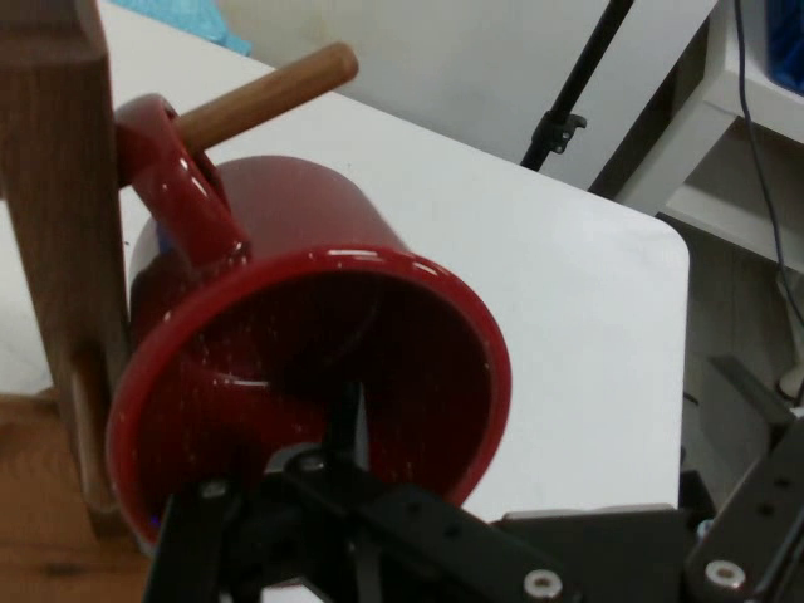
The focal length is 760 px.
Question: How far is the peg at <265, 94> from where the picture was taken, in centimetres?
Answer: 17.5 cm

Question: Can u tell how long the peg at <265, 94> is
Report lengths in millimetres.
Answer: 44 mm

